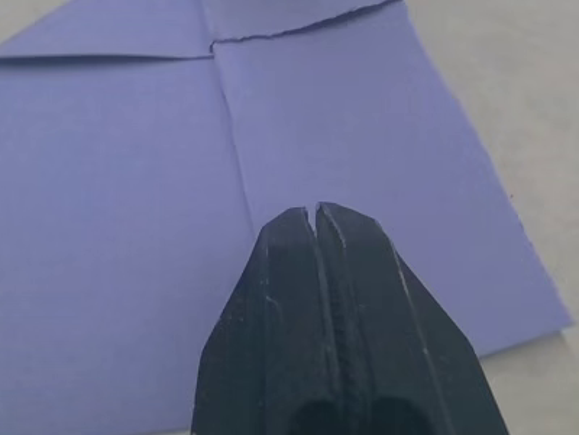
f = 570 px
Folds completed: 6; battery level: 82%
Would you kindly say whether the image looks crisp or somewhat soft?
Somewhat soft.
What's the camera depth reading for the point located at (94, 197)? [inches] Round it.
4
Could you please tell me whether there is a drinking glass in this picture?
No, there isn't.
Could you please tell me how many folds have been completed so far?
6 folds.
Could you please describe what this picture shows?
A dark two-fingered gripper is held over a flat, purplish-blue, creased or folded item lying on a pale surface.
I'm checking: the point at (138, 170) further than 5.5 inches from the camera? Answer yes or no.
no
